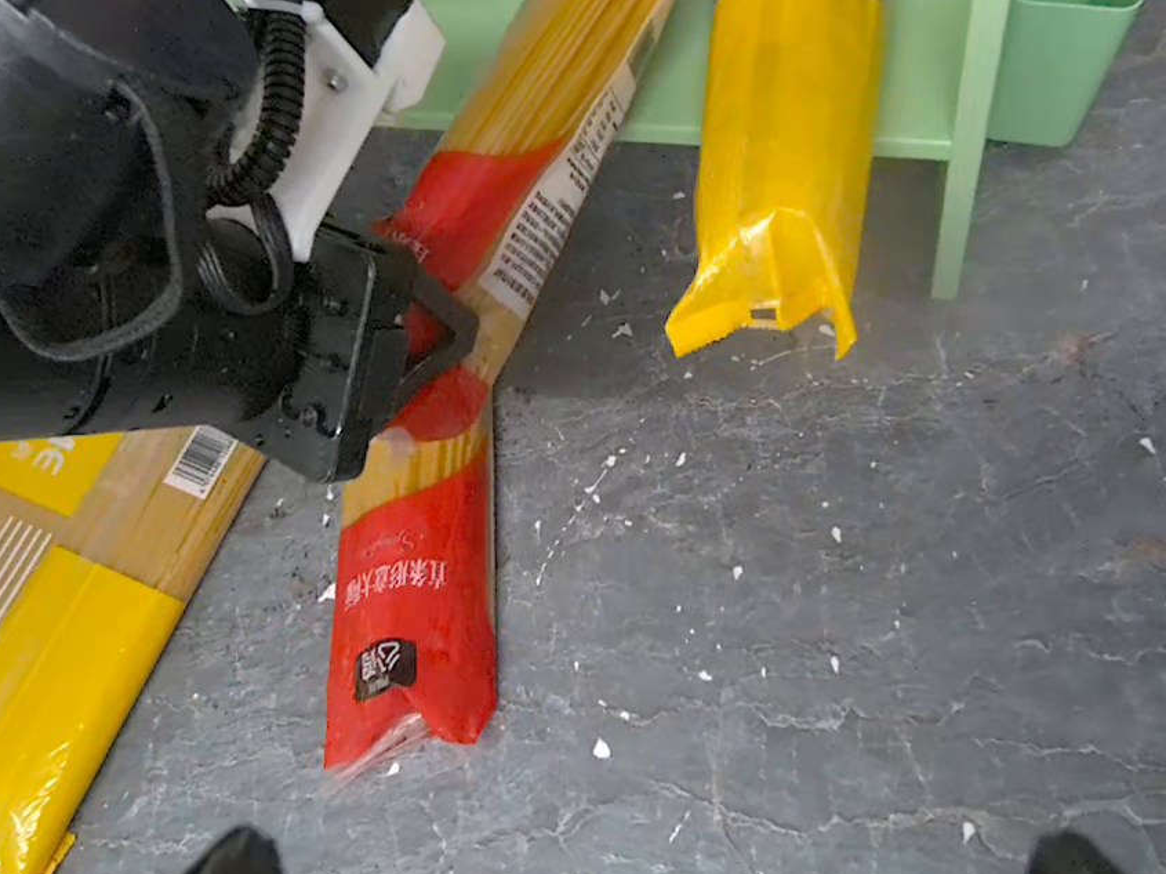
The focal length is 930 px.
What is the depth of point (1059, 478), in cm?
43.9
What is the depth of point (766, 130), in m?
0.347
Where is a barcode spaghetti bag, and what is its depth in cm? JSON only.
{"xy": [507, 182], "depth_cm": 35.7}
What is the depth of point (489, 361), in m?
0.366
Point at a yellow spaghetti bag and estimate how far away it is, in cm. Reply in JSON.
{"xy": [801, 26], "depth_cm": 37.3}
